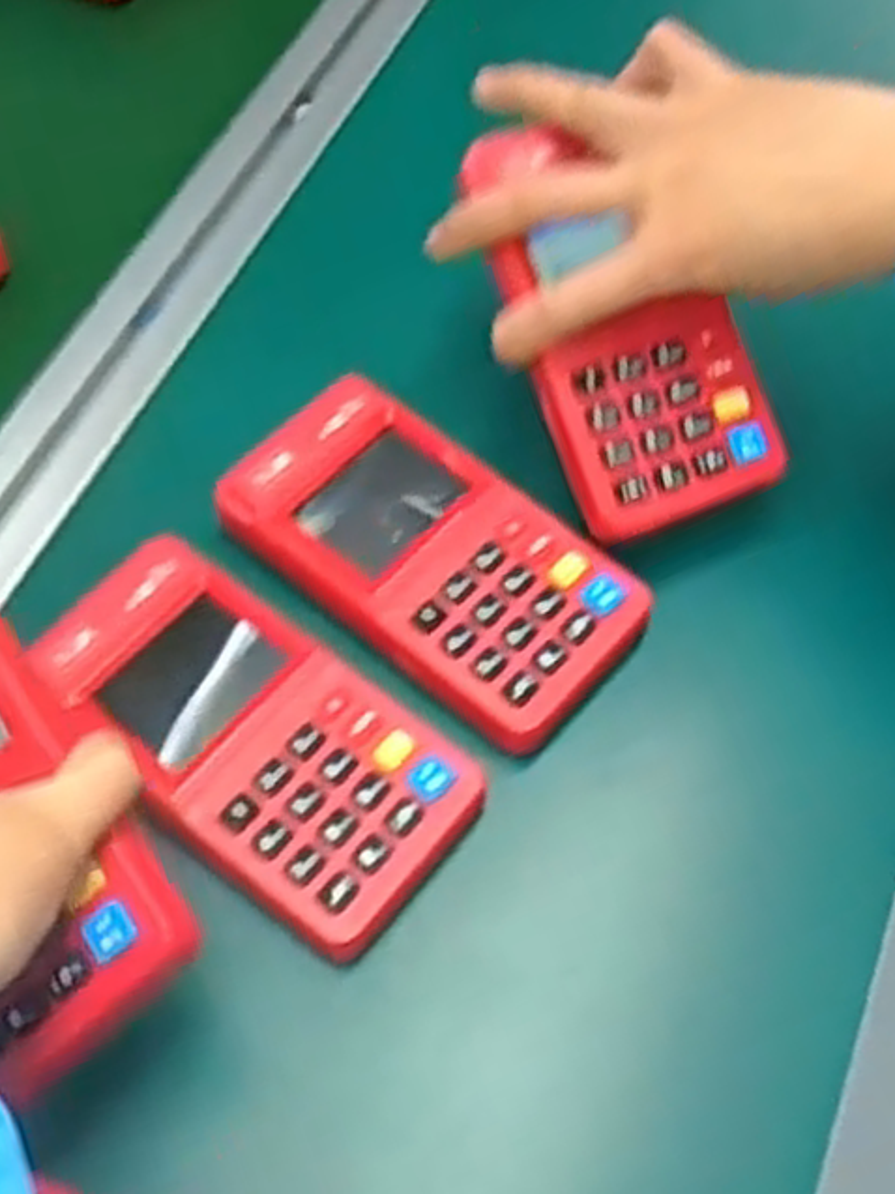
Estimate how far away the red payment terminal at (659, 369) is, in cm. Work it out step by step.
Edge pixels: (537, 127), (696, 517)
Actual size: about 13.8 cm
Size in pixels = sqrt((696 - 537)^2 + (517 - 127)^2) = 421 px
Focal length: about 1380 px
Depth = focal length * actual size / size in pixels = 1380 * 13.8 / 421 = 45.2 cm
